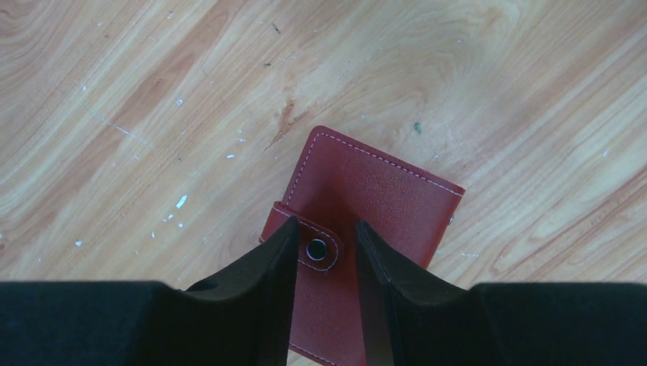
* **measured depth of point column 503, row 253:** 166 millimeters.
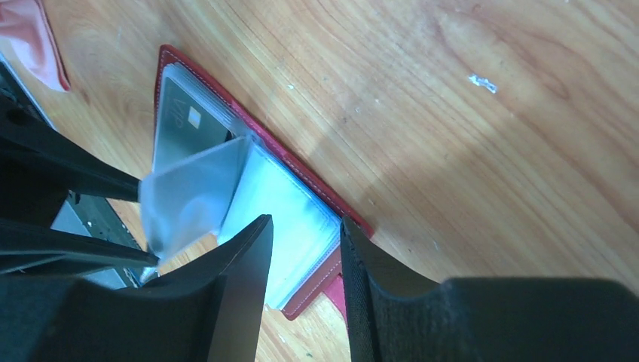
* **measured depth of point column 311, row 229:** 160 millimeters.
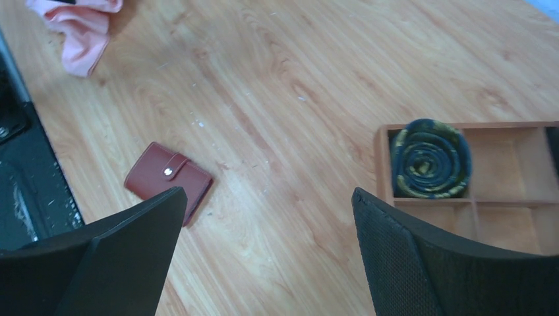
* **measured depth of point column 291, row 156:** 388 millimeters.
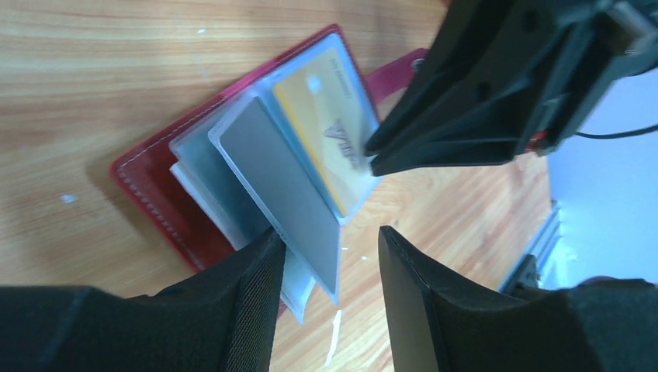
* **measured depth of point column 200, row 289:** 77 millimeters.
